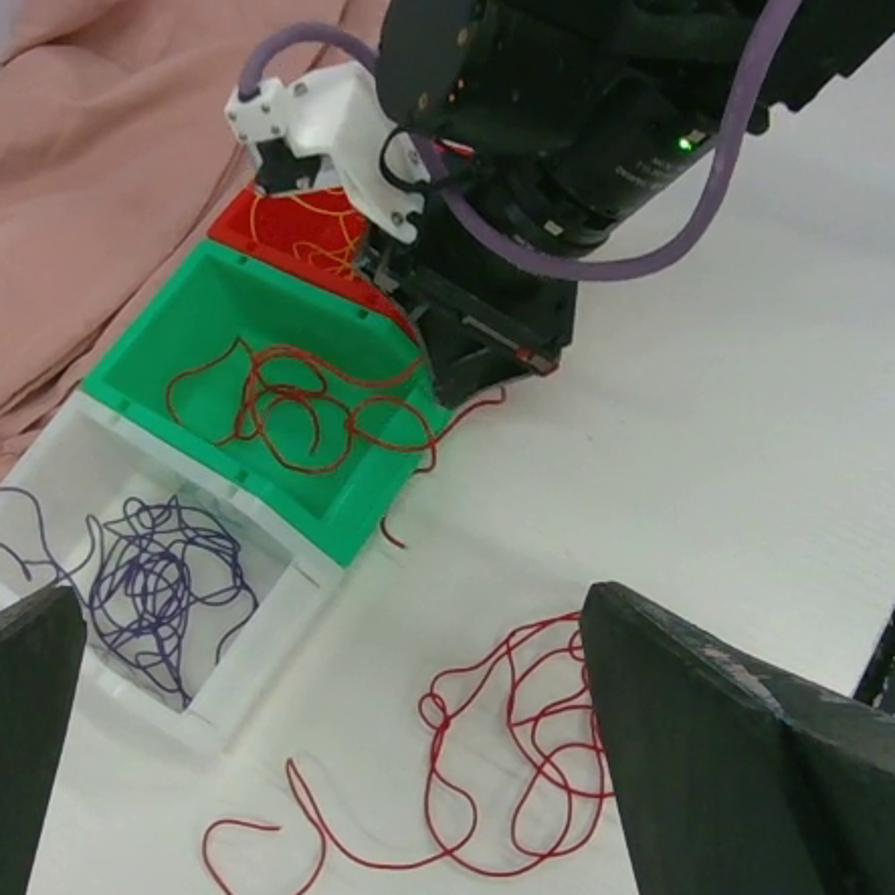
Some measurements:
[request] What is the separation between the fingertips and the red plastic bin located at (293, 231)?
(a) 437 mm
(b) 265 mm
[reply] (a) 437 mm
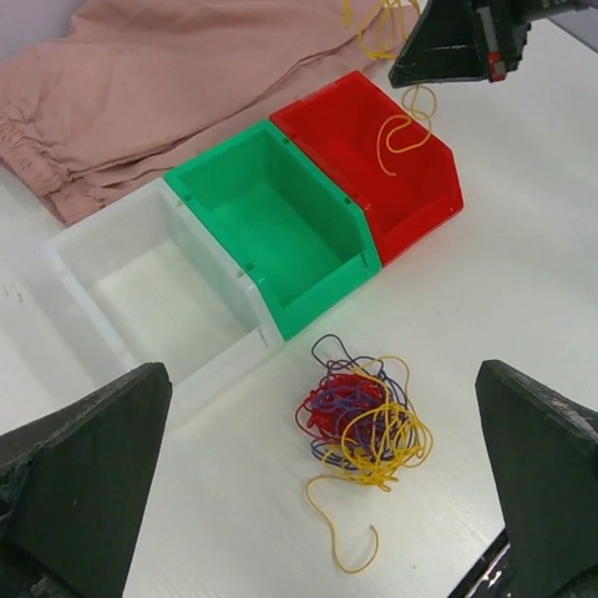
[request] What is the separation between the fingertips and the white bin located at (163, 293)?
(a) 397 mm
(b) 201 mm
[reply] (a) 397 mm
